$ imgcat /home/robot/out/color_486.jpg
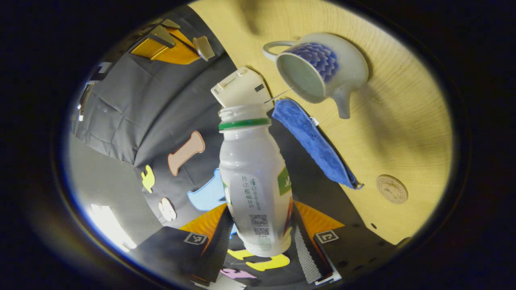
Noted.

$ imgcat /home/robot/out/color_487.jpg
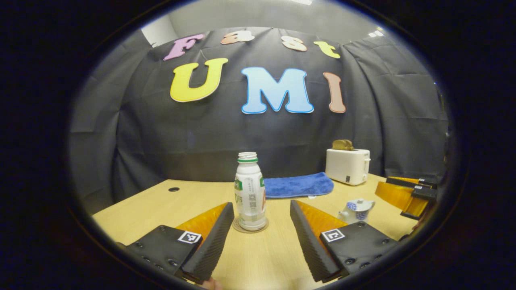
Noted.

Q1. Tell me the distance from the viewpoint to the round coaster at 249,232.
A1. approx. 243 mm

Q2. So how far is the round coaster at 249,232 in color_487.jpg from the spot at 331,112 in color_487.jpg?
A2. approx. 734 mm

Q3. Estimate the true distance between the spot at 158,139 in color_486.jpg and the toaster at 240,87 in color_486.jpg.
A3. approx. 820 mm

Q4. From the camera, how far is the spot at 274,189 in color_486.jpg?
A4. approx. 85 mm

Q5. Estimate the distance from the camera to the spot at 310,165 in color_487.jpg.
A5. approx. 627 mm

